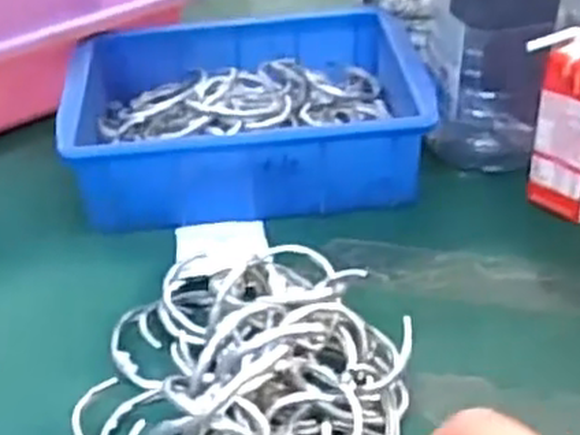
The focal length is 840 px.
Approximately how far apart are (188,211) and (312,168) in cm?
8.8

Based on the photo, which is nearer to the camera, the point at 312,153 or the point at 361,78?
the point at 312,153

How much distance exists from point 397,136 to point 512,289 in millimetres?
120

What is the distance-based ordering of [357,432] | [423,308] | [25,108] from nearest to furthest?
[357,432]
[423,308]
[25,108]

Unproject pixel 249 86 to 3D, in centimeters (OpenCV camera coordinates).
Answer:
(-3.0, -9.5, 61.1)

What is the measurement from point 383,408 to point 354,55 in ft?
1.079

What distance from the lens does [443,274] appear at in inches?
20.31

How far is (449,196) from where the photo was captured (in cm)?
59.0

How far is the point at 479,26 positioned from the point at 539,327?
0.220 metres

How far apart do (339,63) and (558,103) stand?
19.7 centimetres

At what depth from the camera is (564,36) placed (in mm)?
504

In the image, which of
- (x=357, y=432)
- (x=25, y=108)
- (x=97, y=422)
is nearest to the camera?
(x=357, y=432)

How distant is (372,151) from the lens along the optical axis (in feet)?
1.786

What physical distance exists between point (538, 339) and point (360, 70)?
0.906 feet

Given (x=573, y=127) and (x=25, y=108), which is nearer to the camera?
(x=573, y=127)

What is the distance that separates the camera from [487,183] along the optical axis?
0.594 metres

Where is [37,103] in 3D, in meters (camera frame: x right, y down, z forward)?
(-0.193, -0.087, 0.630)

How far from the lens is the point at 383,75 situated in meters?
0.659

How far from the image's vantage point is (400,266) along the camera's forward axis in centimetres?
52.5

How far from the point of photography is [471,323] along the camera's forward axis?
1.587ft

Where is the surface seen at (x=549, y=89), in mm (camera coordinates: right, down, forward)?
(156, -77, 515)

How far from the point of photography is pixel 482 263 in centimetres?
52.2
